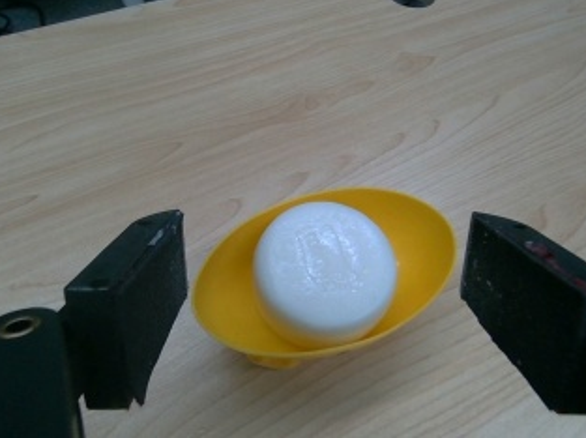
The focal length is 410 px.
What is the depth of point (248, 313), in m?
0.190
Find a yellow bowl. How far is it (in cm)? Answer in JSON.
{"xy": [412, 223], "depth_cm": 20.8}
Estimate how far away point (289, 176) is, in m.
0.278
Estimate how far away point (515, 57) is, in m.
0.360
